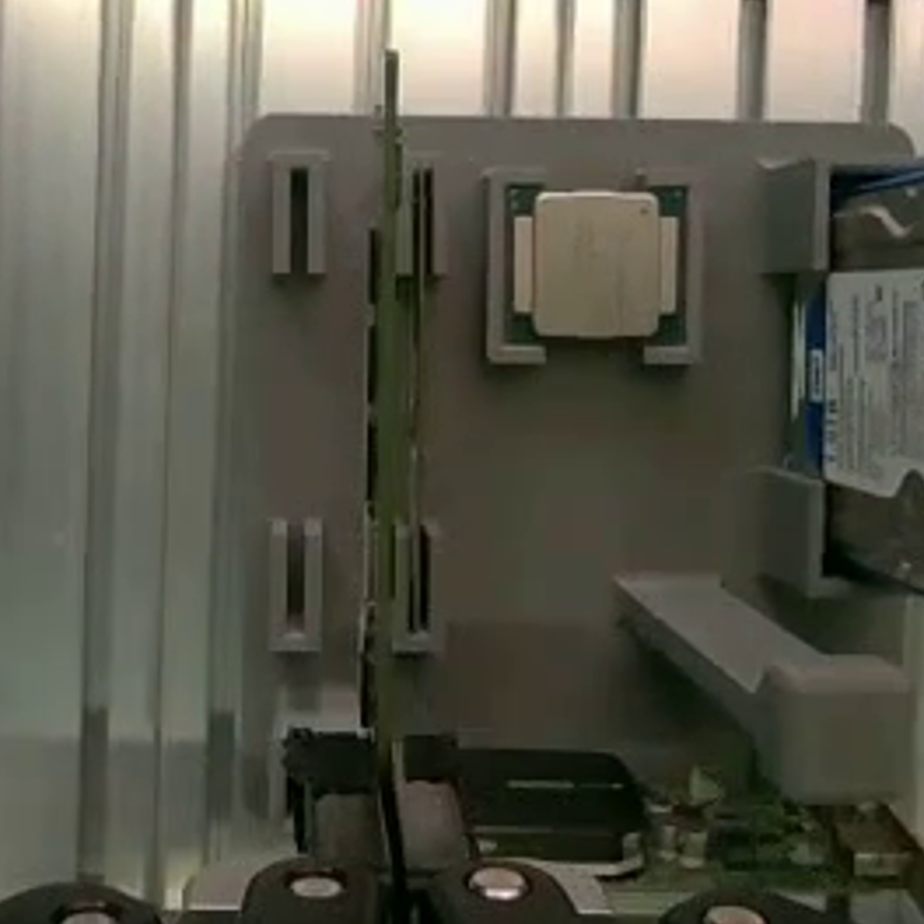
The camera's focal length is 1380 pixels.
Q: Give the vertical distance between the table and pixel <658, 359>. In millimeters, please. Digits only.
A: 20
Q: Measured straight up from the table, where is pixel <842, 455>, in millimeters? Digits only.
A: 53
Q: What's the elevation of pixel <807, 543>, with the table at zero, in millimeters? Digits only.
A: 43
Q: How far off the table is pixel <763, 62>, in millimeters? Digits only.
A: 0
